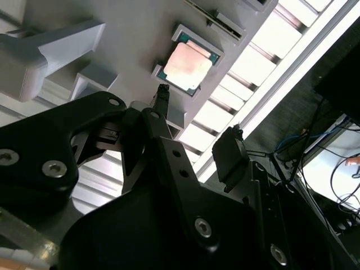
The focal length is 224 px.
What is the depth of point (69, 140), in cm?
7.7
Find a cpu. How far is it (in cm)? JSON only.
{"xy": [186, 64], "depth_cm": 24.0}
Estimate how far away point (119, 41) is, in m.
0.243
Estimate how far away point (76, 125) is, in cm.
8.4
